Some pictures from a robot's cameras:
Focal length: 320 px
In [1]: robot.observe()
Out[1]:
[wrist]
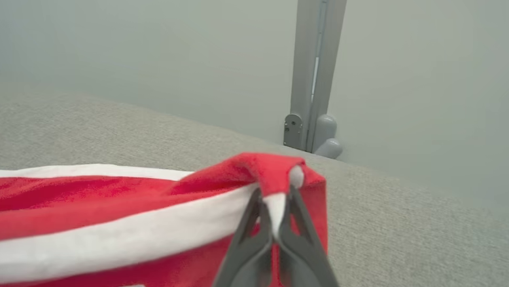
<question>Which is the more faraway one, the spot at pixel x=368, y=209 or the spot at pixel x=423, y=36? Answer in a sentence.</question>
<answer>Comparing the spot at pixel x=423, y=36 and the spot at pixel x=368, y=209, the more distant object is the spot at pixel x=423, y=36.</answer>
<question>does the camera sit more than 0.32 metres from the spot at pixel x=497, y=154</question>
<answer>Yes</answer>
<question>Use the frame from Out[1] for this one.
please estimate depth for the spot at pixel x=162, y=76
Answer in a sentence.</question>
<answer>The depth of the spot at pixel x=162, y=76 is 0.729 metres.</answer>
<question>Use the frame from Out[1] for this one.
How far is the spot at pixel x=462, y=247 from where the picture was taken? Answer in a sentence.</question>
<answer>The spot at pixel x=462, y=247 is at a depth of 0.232 metres.</answer>
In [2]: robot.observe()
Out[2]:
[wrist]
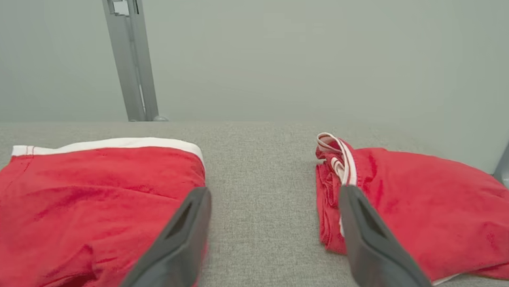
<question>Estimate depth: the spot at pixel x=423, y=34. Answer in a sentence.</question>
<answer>Relative to the camera, the spot at pixel x=423, y=34 sits at a depth of 0.715 metres.</answer>
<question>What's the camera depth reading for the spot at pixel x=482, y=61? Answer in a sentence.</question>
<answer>The z-distance from the camera to the spot at pixel x=482, y=61 is 0.742 metres.</answer>
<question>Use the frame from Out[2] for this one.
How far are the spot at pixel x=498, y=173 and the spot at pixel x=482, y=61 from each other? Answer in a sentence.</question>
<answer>The estimated distance from the spot at pixel x=482, y=61 to the spot at pixel x=498, y=173 is 0.349 metres.</answer>
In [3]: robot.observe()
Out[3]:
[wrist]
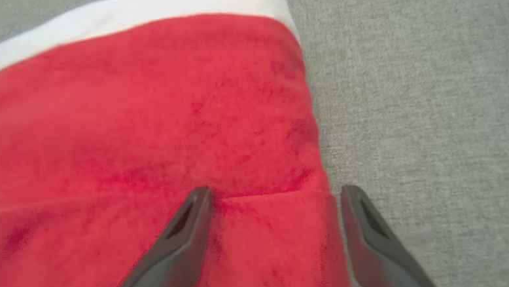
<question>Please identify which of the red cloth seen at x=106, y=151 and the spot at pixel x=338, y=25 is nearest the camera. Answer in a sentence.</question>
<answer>Between the red cloth seen at x=106, y=151 and the spot at pixel x=338, y=25, the lens is nearest to the red cloth seen at x=106, y=151.</answer>
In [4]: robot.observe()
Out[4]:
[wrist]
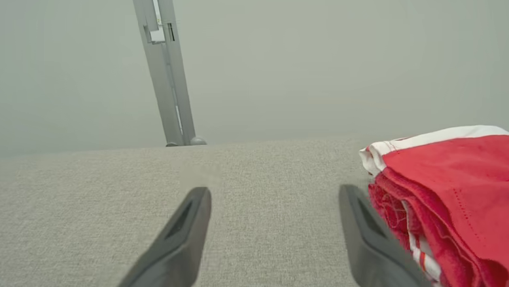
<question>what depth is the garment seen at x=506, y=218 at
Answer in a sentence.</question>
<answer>Seen from the camera, the garment seen at x=506, y=218 lies at a depth of 0.209 metres.</answer>
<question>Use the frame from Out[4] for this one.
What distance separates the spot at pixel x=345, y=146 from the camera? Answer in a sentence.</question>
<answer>Looking through the camera, the spot at pixel x=345, y=146 is about 0.439 metres away.</answer>
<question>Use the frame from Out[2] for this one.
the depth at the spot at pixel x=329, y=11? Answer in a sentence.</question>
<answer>The depth of the spot at pixel x=329, y=11 is 0.696 metres.</answer>
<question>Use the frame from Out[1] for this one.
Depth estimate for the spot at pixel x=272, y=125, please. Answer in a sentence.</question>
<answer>The distance between the camera and the spot at pixel x=272, y=125 comes out to 0.668 metres.</answer>
